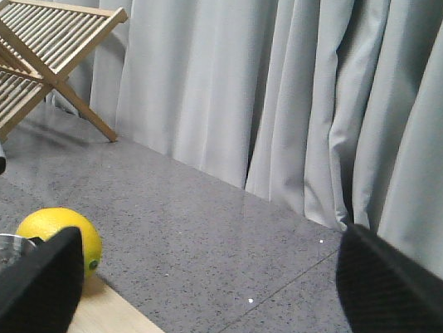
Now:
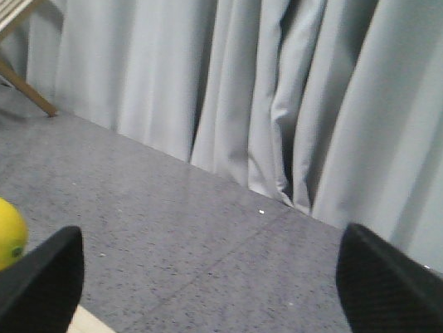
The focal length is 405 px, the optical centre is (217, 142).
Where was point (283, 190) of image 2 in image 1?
[342, 220]
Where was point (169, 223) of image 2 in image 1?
[228, 247]
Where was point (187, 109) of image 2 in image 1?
[242, 135]
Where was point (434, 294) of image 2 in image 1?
on the gripper
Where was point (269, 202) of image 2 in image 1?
[327, 231]
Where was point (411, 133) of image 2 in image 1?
out of view
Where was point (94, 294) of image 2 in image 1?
[162, 312]
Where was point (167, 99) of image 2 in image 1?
[222, 125]
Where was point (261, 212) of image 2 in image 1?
[320, 241]
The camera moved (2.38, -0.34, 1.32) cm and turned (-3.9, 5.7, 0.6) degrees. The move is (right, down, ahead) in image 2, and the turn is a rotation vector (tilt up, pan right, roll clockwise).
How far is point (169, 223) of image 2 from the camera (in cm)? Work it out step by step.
Same point in image 1: (228, 247)
Lens distortion: small
Corrected for the turn = (228, 247) rotated by (3.9, -5.7, -0.6) degrees = (189, 218)
Shift in x = 189 - 169 = 20 px
Pixels from centre = 189 - 217 = -28 px
Depth = (focal length × move right - pixels from centre × move ahead) / shift = (405 × 2.38 - (-28) × 1.32) / 20 = (963.9 - (-36.96)) / 20 = 1000.86 / 20 = 50.0 cm
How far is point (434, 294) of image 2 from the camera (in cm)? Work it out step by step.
Same point in image 1: it moves with the camera, so can't triangulate
Depth ≈ 8.0 cm
